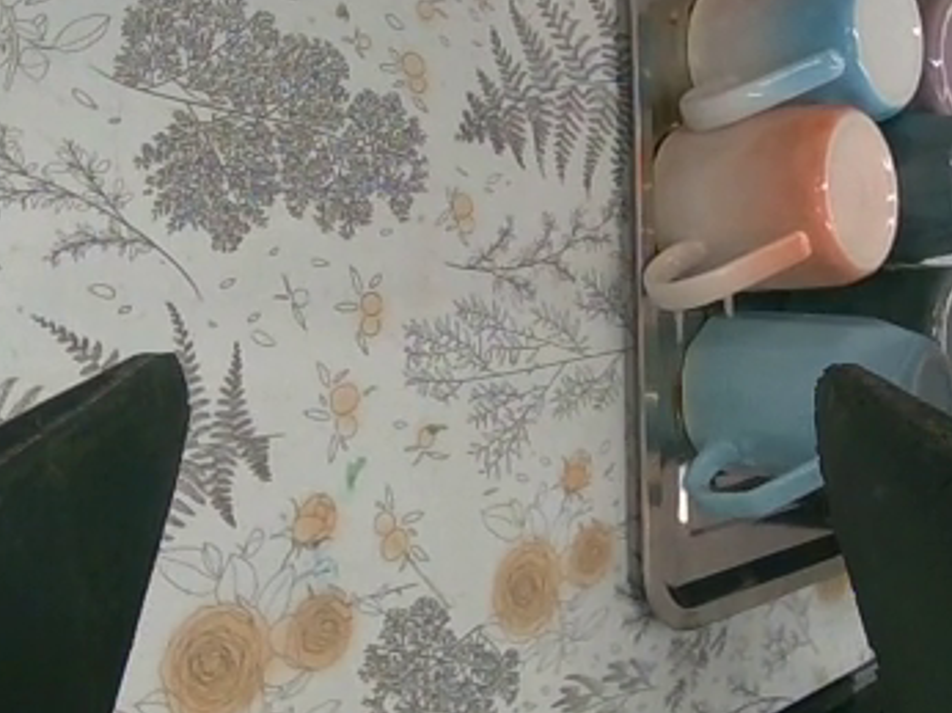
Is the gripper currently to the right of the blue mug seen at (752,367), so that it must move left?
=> no
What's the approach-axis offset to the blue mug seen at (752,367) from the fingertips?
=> 20.5 cm or so.
